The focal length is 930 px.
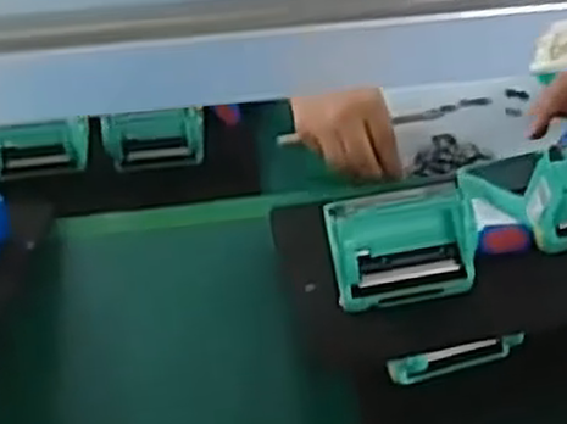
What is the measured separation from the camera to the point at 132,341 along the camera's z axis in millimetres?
632

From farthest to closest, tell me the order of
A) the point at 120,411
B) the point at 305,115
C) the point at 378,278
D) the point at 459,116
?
1. the point at 459,116
2. the point at 305,115
3. the point at 120,411
4. the point at 378,278

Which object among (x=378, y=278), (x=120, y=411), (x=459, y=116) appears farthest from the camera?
(x=459, y=116)

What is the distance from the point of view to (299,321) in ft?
2.130

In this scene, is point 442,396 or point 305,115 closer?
point 442,396

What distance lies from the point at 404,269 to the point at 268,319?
0.498ft

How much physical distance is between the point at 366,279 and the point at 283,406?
16.1cm

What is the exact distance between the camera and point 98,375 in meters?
0.634

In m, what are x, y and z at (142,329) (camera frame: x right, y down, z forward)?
(-0.096, 0.080, 0.635)

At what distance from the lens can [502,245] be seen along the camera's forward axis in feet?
1.829

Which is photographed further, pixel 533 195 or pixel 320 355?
pixel 320 355

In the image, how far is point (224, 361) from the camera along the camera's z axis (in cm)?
63.7

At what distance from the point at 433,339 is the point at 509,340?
78mm

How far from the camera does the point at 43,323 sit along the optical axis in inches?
26.96

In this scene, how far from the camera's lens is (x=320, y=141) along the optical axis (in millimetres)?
789

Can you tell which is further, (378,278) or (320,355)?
(320,355)

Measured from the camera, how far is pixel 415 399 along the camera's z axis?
64.5 centimetres

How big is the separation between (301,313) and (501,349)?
14.5 cm

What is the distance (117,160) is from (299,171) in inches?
6.32

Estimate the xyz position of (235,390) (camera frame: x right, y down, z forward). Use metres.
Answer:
(-0.033, 0.123, 0.636)

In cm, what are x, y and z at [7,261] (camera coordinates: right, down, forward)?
(-19.7, 3.6, 68.0)

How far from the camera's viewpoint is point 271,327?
0.646m

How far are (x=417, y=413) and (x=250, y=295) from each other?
144mm
